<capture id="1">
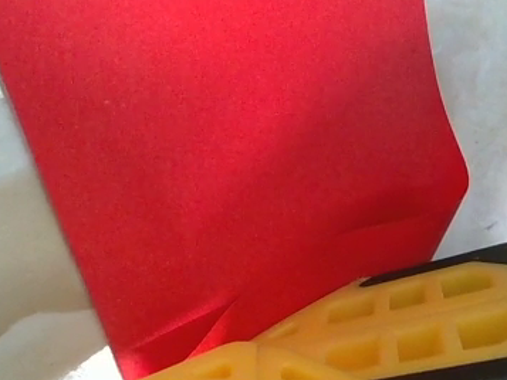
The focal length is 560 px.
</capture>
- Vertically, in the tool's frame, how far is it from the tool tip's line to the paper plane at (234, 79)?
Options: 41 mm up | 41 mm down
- 41 mm up
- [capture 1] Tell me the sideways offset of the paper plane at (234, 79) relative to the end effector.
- 5 mm to the left
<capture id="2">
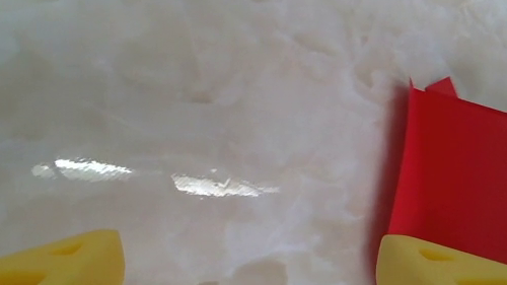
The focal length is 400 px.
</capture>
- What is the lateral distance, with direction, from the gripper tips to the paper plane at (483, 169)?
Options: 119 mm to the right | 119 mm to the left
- 119 mm to the right
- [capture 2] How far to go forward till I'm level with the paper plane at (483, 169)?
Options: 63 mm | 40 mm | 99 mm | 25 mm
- 99 mm
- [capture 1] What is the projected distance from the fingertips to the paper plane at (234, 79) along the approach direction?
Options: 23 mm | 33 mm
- 33 mm
